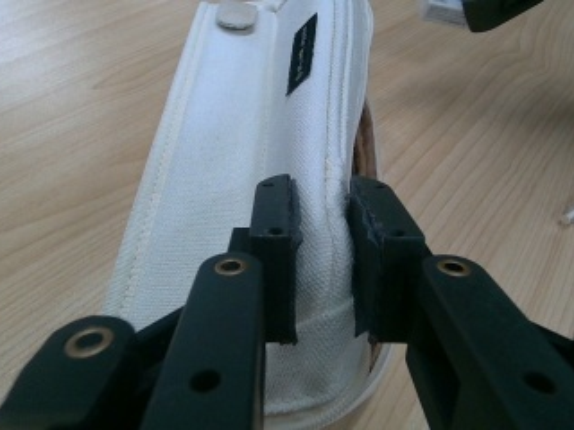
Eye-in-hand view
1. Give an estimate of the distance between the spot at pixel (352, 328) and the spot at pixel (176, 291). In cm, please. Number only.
9.0
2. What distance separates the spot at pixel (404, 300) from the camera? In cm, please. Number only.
8.4
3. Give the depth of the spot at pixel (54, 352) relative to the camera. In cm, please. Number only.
5.7
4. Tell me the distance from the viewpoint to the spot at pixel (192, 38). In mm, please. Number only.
252
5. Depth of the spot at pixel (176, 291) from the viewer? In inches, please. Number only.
6.5
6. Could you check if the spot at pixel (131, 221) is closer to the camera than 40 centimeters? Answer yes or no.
yes
